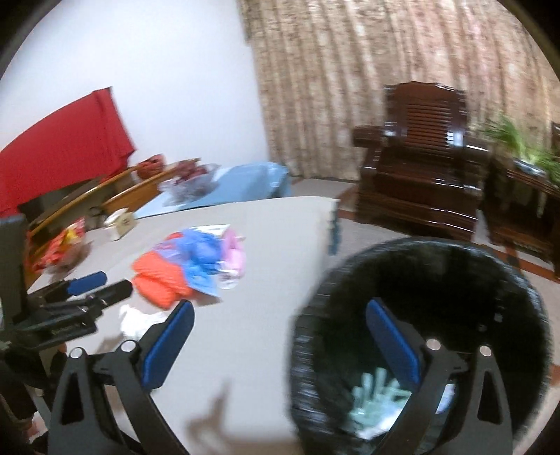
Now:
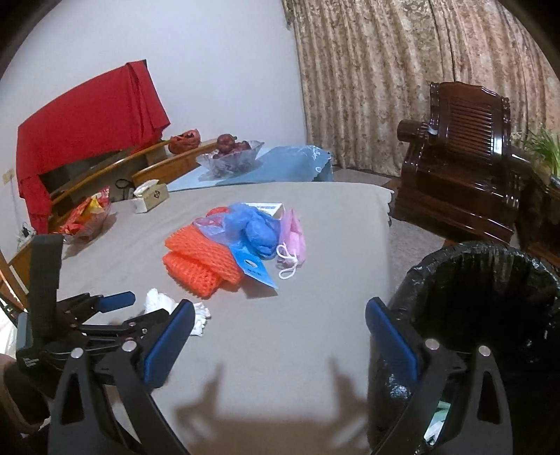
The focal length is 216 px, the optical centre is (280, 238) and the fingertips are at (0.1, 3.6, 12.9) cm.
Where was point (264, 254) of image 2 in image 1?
[209, 270]
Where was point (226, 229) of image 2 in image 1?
[179, 252]
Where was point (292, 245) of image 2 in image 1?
[233, 260]
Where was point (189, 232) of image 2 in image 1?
[151, 256]
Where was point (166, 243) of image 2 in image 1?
[133, 267]
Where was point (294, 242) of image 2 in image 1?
[234, 257]
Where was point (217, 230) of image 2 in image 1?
[172, 253]
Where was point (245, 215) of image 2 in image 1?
[191, 239]
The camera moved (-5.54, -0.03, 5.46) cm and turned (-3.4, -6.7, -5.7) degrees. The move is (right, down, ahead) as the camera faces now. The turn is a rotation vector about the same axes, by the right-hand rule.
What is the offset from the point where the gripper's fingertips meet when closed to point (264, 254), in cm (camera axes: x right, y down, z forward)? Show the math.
In image 1: (209, 270)
Lens distortion: too large to triangulate
Depth ≈ 30.6 cm
Right of the camera = (x - centre x) · depth / focal length = (264 - 280) · 30.6 / 216 = -2.3 cm
Down from the camera = (y - centre y) · depth / focal length = (254 - 238) · 30.6 / 216 = 2.3 cm
From the fingertips = (right, down, depth) - fingertips = (-2.3, 2.3, 30.6) - (0.1, 3.6, 12.9) = (-2.4, -1.3, 17.7) cm
Is that point where the fingertips would close? no
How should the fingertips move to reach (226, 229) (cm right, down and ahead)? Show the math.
In image 1: (179, 252)
Lens distortion: too large to triangulate
Depth ≈ 30.6 cm
Right of the camera ≈ -7.8 cm
Down from the camera ≈ -1.3 cm
From the fingertips = (right, down, depth) - fingertips = (-7.8, -1.3, 30.6) - (0.1, 3.6, 12.9) = (-7.9, -4.9, 17.7) cm
Is that point where the fingertips would close? no
